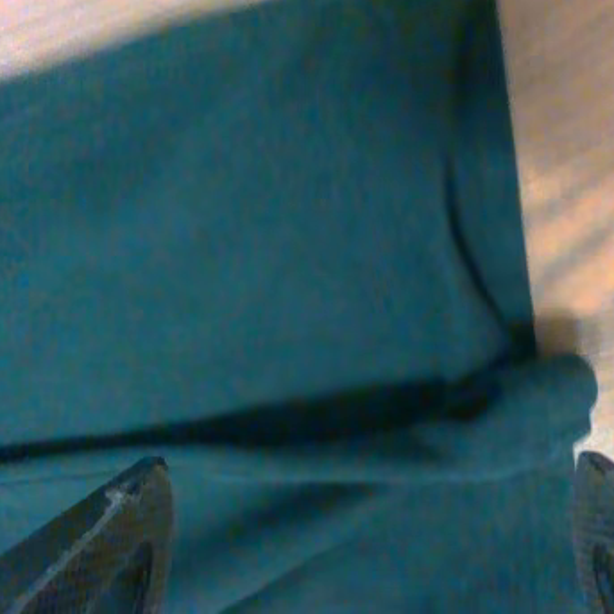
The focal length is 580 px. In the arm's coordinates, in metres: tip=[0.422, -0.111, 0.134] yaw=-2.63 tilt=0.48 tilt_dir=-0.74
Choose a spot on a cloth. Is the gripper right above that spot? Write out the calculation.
Cloth: at (163, 247)
Spot straight below the gripper: (424, 384)
Error right in the image ≈ -0.113 m
Error up in the image ≈ 0.056 m
Image right, in the arm's axes = (cos(yaw), sin(yaw)) = (cos(-2.63), sin(-2.63)) = (-0.872, -0.490)
Image up, in the arm's axes = (-sin(yaw), cos(yaw)) = (0.490, -0.872)
Move = error right × image right + error up × image up = -0.113 × (-0.872, -0.490) + 0.056 × (0.490, -0.872) = (0.126, 0.007) m
Goal = tip + move = (0.422, -0.111) + (0.126, 0.007) = (0.548, -0.104) m
Distance to move = √(0.126² + 0.007²) = 0.126 m
Lined up (within 0.02 m)? 0.126 ≥ 0.02, so no
